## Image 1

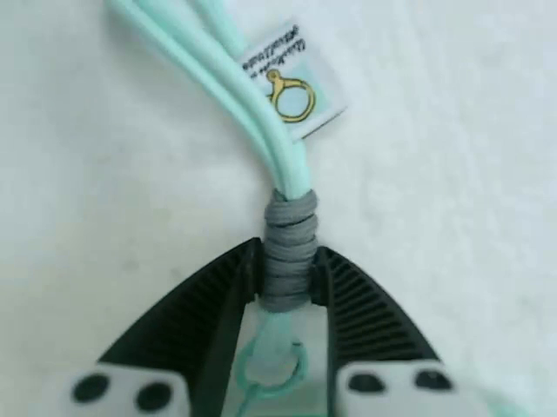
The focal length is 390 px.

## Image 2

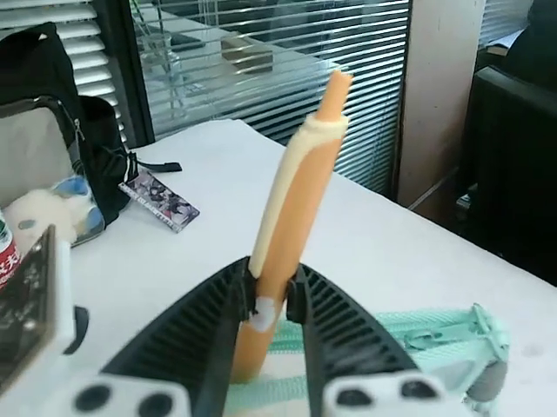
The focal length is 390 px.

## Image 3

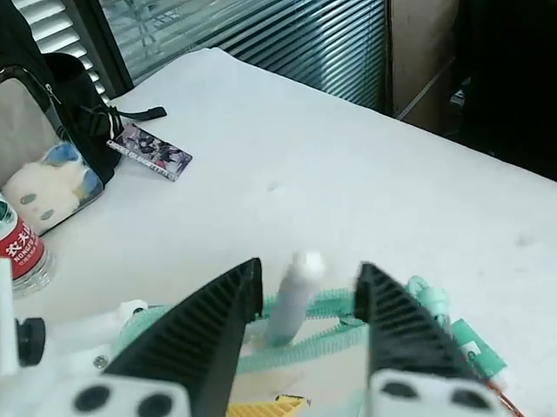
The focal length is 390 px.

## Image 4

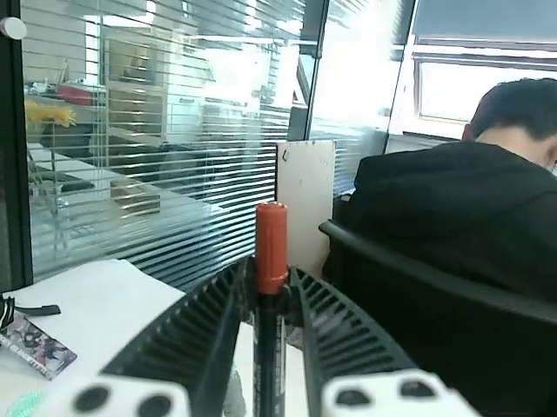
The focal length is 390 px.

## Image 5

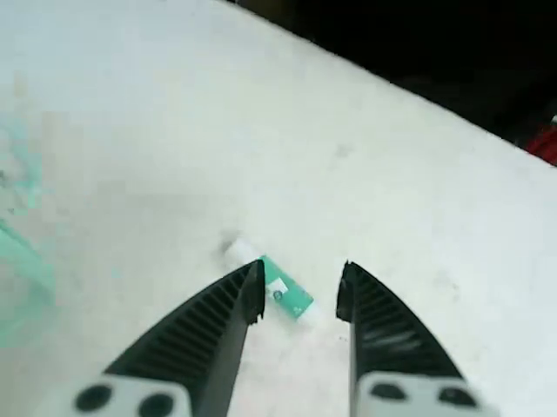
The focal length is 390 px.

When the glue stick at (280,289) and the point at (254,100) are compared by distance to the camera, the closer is the glue stick at (280,289).
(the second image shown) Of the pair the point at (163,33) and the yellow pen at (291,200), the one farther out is the point at (163,33).
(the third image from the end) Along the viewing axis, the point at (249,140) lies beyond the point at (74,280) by 12.1 centimeters.
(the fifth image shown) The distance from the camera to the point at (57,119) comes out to 31.3 centimeters.
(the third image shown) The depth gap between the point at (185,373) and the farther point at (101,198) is 40.5 centimeters.
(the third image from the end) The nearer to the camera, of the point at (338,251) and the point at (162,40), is the point at (338,251).
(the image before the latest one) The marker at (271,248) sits 12.5 centimeters from the camera.
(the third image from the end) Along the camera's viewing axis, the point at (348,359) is 34.3 centimeters out.
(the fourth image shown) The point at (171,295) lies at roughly 69.3 centimeters from the camera.
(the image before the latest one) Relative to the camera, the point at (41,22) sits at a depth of 65.0 centimeters.
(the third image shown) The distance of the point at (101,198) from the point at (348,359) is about 35.0 centimeters.
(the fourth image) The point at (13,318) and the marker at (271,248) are 55.8 centimeters apart.
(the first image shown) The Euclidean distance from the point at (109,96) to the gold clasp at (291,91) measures 6.1 centimeters.
